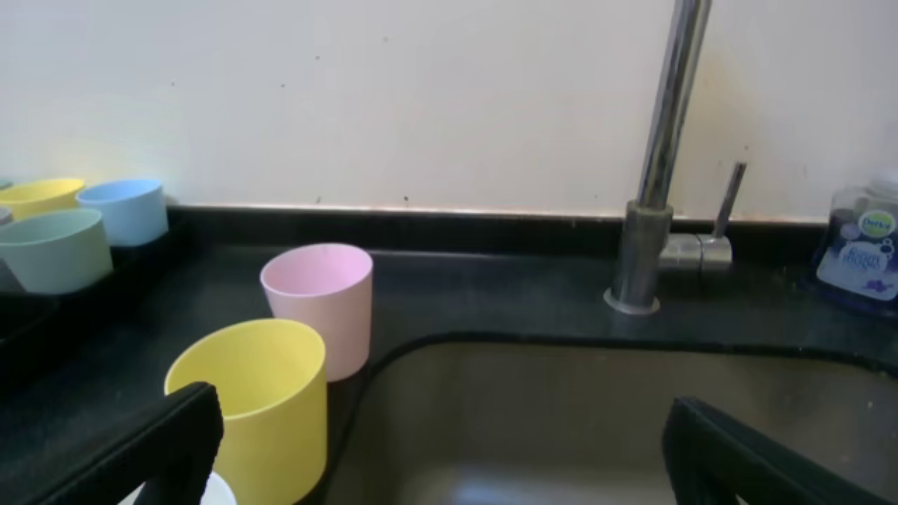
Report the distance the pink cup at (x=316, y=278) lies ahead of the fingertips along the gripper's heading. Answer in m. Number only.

0.220

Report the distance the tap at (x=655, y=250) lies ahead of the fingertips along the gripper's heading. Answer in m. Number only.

0.266

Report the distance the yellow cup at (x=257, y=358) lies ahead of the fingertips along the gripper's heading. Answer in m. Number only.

0.129

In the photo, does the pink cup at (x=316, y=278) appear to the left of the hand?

Yes

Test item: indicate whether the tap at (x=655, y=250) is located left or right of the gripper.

right

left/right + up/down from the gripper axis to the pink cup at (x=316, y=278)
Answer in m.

0.102 left and 0.103 down

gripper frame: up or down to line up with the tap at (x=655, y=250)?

down

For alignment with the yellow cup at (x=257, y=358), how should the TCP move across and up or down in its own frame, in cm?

11.1 left and 10.2 down

